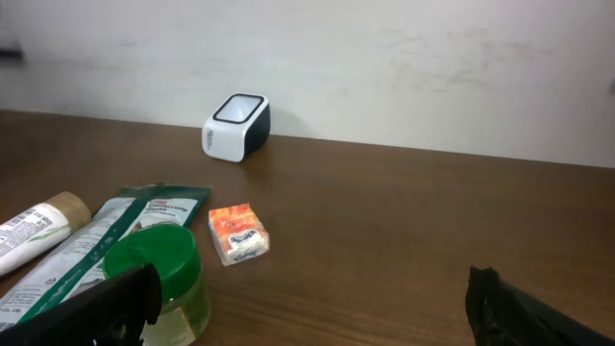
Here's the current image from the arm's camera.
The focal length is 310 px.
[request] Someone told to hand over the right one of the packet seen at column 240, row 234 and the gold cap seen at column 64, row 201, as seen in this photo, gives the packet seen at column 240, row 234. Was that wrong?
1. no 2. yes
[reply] 1
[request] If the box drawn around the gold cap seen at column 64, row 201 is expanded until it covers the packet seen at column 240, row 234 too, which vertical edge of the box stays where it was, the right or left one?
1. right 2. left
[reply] 2
